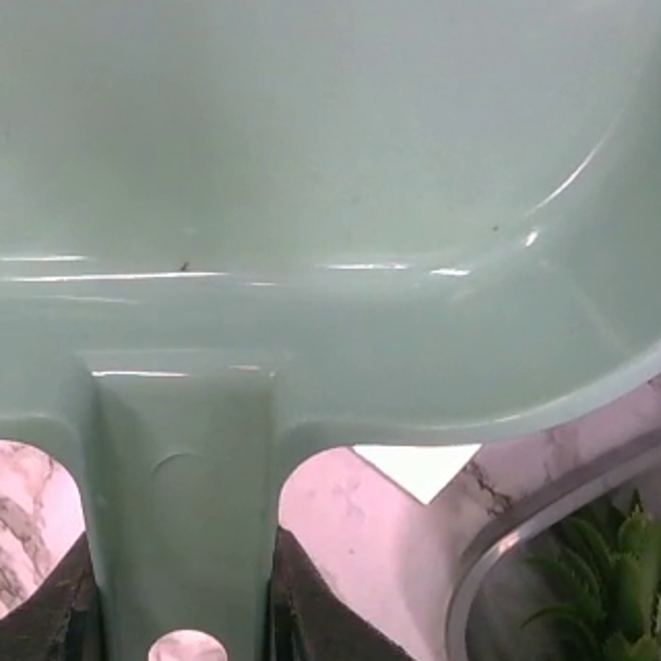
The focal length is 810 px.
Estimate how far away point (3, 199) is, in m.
0.12
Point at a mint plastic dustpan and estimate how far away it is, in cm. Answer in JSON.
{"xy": [193, 215], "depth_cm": 11.4}
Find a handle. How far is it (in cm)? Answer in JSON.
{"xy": [178, 490], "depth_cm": 10.7}
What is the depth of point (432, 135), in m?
0.10
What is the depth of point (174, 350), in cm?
10.8
